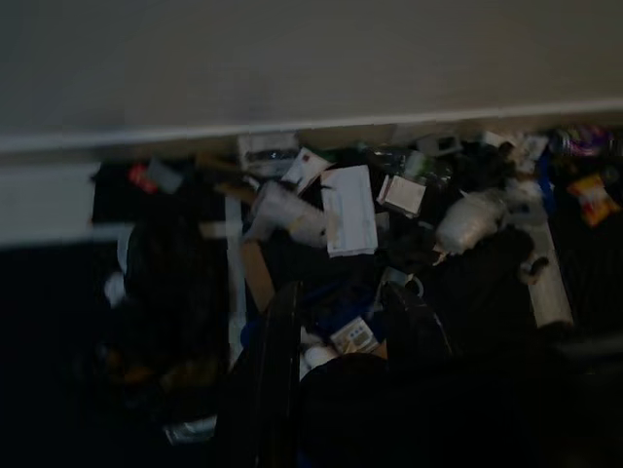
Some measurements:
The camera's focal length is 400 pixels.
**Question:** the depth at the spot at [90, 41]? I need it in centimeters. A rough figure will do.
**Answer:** 46 cm

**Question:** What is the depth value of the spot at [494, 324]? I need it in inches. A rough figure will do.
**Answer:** 25 in

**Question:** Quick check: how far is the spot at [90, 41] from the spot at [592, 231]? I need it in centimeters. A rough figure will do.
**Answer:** 79 cm

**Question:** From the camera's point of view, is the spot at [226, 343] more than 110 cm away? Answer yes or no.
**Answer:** No

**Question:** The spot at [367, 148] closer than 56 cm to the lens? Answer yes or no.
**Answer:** No

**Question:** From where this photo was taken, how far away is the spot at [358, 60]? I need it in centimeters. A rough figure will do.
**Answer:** 53 cm

